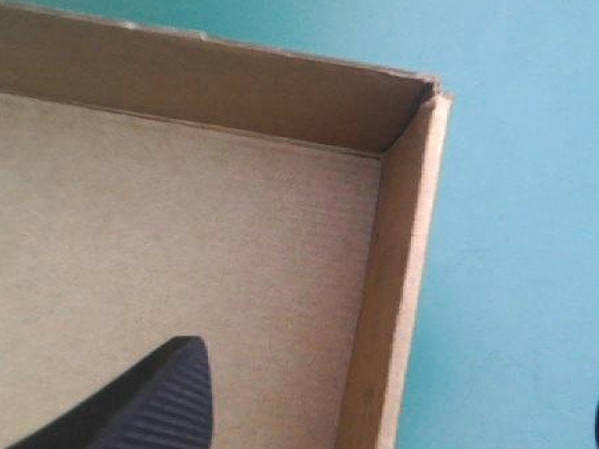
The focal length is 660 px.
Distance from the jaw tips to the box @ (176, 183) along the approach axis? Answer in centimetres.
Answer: 13.7 centimetres
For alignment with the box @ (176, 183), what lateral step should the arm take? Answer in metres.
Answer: left 0.087 metres
